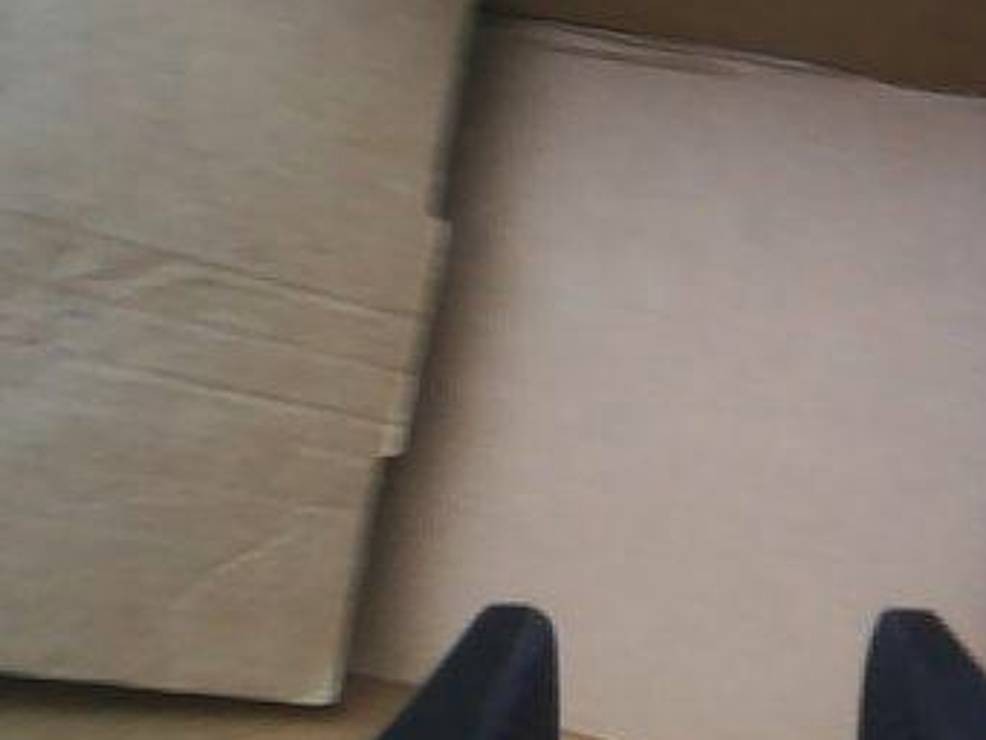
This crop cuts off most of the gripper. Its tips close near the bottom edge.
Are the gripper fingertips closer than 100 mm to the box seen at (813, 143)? No.
